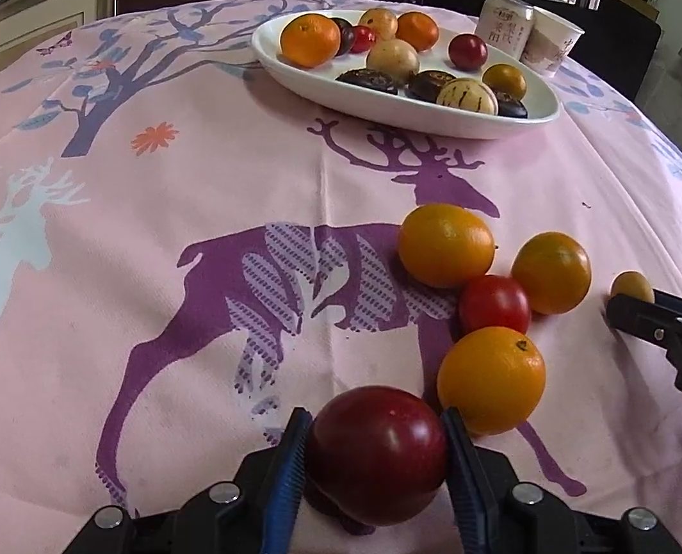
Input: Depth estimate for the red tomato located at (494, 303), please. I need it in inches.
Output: about 5.5 inches
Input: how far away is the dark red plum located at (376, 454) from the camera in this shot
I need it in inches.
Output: about 3.5 inches
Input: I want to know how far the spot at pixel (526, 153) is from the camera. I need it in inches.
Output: about 10.3 inches
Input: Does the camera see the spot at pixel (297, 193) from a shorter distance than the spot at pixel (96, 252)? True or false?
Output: false
